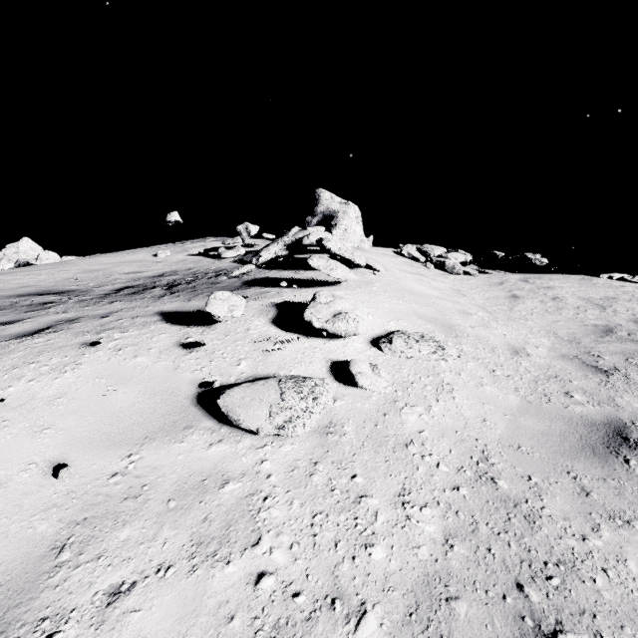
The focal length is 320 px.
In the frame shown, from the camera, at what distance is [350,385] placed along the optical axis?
3.54m

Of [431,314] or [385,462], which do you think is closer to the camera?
[385,462]

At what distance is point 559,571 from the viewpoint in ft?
5.90

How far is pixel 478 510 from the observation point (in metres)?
2.23

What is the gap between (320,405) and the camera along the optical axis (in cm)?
299

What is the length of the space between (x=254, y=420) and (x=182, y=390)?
97 centimetres

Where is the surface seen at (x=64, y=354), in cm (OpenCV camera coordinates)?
(-285, 40, 357)

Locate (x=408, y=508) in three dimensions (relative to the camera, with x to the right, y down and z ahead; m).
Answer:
(0.62, 1.32, 2.21)

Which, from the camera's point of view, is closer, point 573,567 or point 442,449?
point 573,567

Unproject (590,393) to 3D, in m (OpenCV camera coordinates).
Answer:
(3.50, 0.96, 4.11)

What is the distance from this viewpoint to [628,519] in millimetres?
2141

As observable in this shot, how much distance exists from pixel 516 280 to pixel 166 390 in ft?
42.0

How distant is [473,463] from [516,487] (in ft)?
1.15

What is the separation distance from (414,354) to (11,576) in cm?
389

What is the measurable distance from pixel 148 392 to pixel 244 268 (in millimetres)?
5075

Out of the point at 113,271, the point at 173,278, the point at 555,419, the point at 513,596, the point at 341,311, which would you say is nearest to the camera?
the point at 513,596

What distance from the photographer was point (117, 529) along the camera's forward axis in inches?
74.7

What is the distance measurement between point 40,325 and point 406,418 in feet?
17.2

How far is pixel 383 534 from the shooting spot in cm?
201

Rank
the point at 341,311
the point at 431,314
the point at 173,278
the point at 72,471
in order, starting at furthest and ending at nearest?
1. the point at 173,278
2. the point at 431,314
3. the point at 341,311
4. the point at 72,471

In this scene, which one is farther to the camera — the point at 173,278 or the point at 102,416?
the point at 173,278

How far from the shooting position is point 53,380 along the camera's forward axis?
3.18 metres

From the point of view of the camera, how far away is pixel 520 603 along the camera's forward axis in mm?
1642
